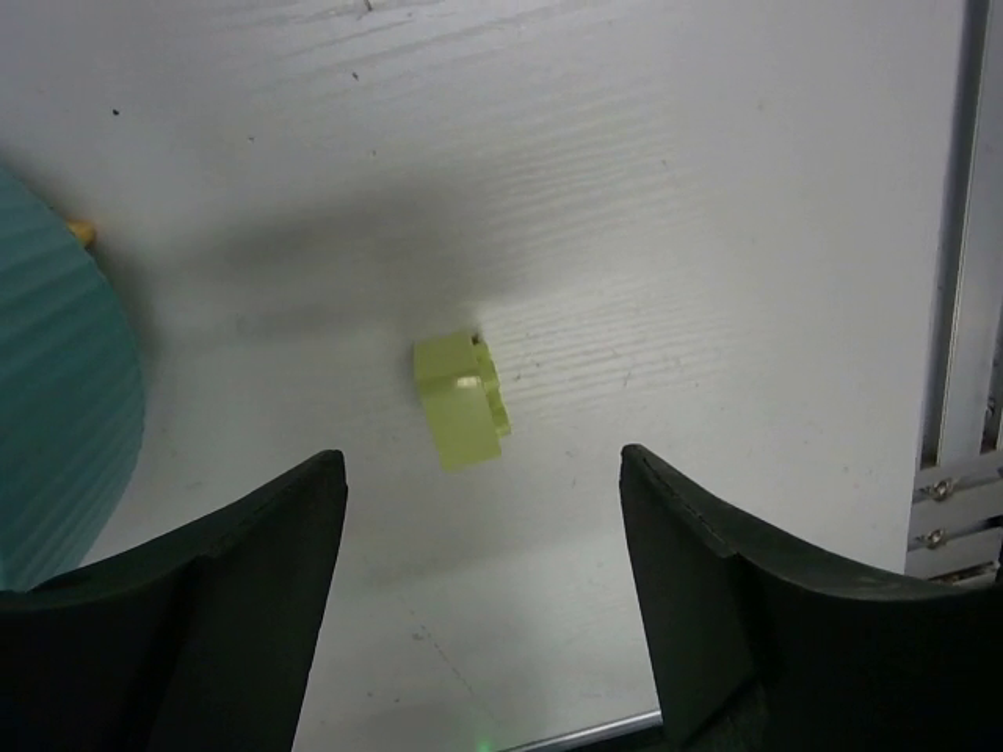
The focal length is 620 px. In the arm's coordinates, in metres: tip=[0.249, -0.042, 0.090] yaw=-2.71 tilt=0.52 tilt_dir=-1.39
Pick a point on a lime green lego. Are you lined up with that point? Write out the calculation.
Lime green lego: pixel (455, 368)
Spot straight below the gripper: (471, 406)
Offset right in the picture ≈ -0.004 m
Offset up in the picture ≈ 0.010 m
Picture right, in the arm's axes = (cos(yaw), sin(yaw)) = (cos(-2.71), sin(-2.71)) = (-0.908, -0.418)
Picture up, in the arm's axes = (-sin(yaw), cos(yaw)) = (0.418, -0.908)
Move = offset right × picture right + offset up × picture up = -0.004 × (-0.908, -0.418) + 0.010 × (0.418, -0.908) = (0.008, -0.007) m
Target = tip + move = (0.249, -0.042) + (0.008, -0.007) = (0.257, -0.049) m
Distance to move = √(0.008² + (-0.007)²) = 0.011 m
Lined up (within 0.02 m)? 0.011 < 0.02, so yes
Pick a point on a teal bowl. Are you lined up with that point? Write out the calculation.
Teal bowl: pixel (71, 376)
Spot straight below the gripper: (471, 406)
Offset right in the picture ≈ -0.089 m
Offset up in the picture ≈ 0.027 m
Picture right, in the arm's axes = (cos(yaw), sin(yaw)) = (cos(-2.71), sin(-2.71)) = (-0.908, -0.418)
Picture up, in the arm's axes = (-sin(yaw), cos(yaw)) = (0.418, -0.908)
Move = offset right × picture right + offset up × picture up = -0.089 × (-0.908, -0.418) + 0.027 × (0.418, -0.908) = (0.092, 0.013) m
Target = tip + move = (0.249, -0.042) + (0.092, 0.013) = (0.341, -0.029) m
Distance to move = √(0.092² + 0.013²) = 0.093 m
Lined up (within 0.02 m)? 0.093 ≥ 0.02, so no
